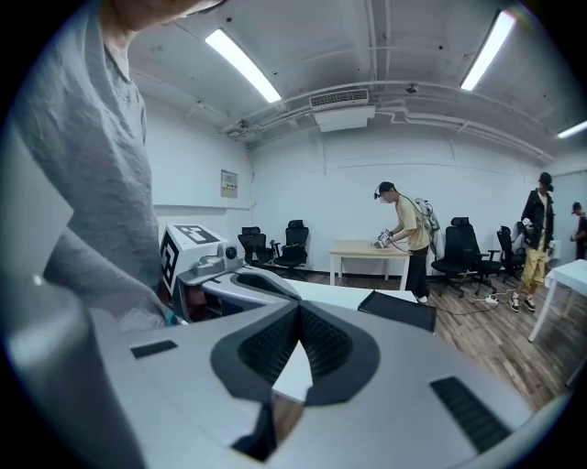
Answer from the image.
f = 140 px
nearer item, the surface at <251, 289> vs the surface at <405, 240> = The surface at <251, 289>.
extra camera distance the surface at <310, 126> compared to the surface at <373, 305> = 201 cm.
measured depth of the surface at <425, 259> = 118 cm.
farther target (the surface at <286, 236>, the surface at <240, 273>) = The surface at <286, 236>.
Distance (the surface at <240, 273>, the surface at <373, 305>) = 45 cm.
